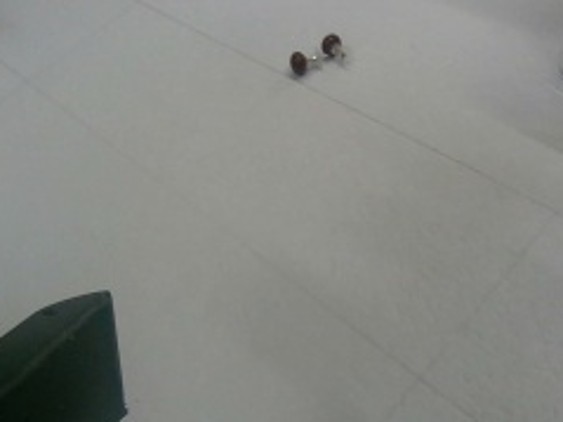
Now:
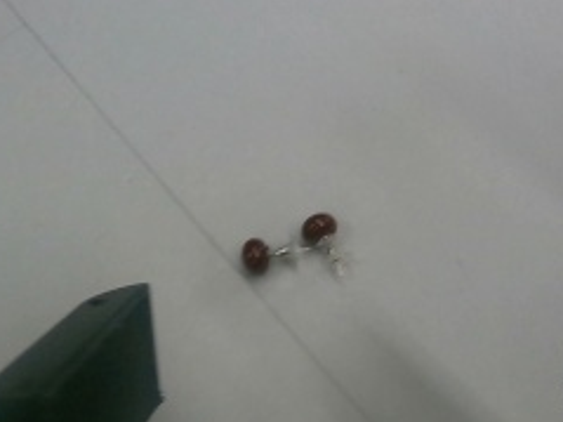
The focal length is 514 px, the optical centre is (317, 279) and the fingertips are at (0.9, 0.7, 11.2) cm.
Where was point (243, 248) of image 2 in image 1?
[291, 58]
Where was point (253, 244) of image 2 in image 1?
[296, 54]
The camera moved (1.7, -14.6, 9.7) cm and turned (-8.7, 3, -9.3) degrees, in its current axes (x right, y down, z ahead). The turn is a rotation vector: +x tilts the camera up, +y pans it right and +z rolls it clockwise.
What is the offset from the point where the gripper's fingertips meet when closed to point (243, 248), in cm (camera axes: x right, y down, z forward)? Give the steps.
Same point in image 1: (291, 58)
Lens distortion: small
Without the rotation = (291, 58) rotated by (8.7, -3, 9.3) degrees = (307, -46)
Shift in y = -46 - 248 = -294 px
Pixels from centre = -46 - 279 = -325 px
Depth = (focal length * move down - pixels from centre * move ahead) / shift = (514 * (-14.6) - (-325) * 9.7) / (-294) = (-7504.4 - (-3152.5)) / (-294) = -4351.9 / (-294) = 14.8 cm
Right of the camera = (x - centre x) * depth / focal length = (243 - 317) * 14.8 / 514 = -2.1 cm
Down from the camera = (y - centre y) * depth / focal length = (248 - 279) * 14.8 / 514 = -0.9 cm
From the fingertips = (right, down, depth) - fingertips = (-2.1, -0.9, 14.8) - (0.9, 0.7, 11.2) = (-3.0, -1.6, 3.6) cm
Would closing now pinch that exact spot? no
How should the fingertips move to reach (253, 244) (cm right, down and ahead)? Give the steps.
Same point in image 1: (296, 54)
Lens distortion: small
Without the rotation = (296, 54) rotated by (8.7, -3, 9.3) degrees = (313, -49)
Shift in y = -49 - 244 = -293 px
Pixels from centre = -49 - 279 = -328 px
Depth = (focal length * move down - pixels from centre * move ahead) / shift = (514 * (-14.6) - (-328) * 9.7) / (-293) = (-7504.4 - (-3181.6)) / (-293) = -4322.8 / (-293) = 14.8 cm
Right of the camera = (x - centre x) * depth / focal length = (253 - 317) * 14.8 / 514 = -1.8 cm
Down from the camera = (y - centre y) * depth / focal length = (244 - 279) * 14.8 / 514 = -1.0 cm
From the fingertips = (right, down, depth) - fingertips = (-1.8, -1.0, 14.8) - (0.9, 0.7, 11.2) = (-2.7, -1.7, 3.6) cm
Would closing now pinch that exact spot? no
